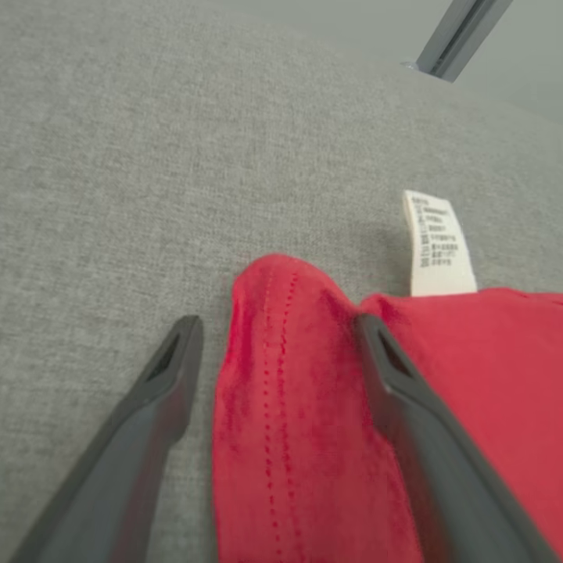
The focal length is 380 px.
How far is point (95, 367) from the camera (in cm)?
8.8
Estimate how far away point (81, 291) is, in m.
0.10
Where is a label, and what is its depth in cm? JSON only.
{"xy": [441, 259], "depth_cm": 12.7}
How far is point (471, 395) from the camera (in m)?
0.11
